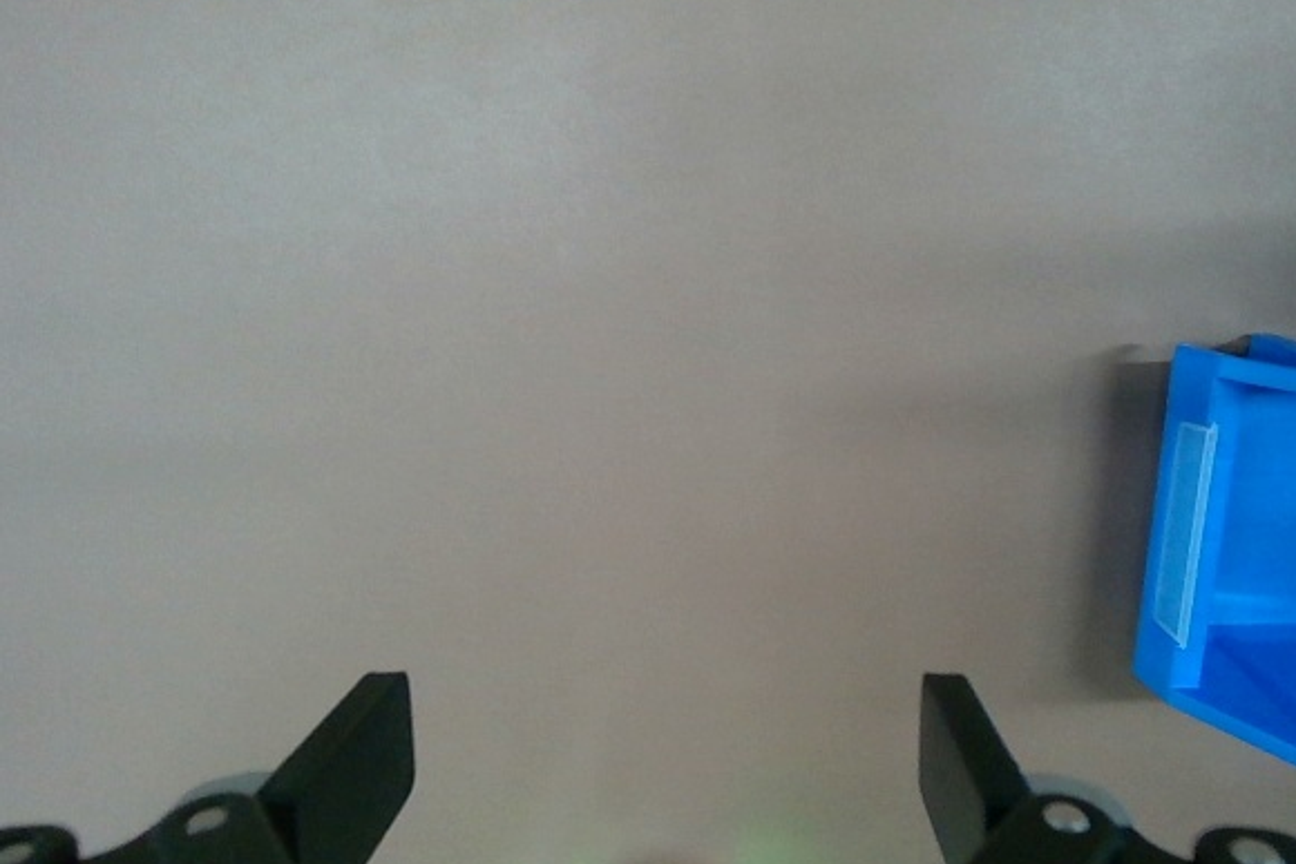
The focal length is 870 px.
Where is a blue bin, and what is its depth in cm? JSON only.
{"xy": [1283, 630], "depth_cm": 64.2}
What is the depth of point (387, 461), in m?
0.62
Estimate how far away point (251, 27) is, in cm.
55.0
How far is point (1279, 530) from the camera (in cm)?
62.2
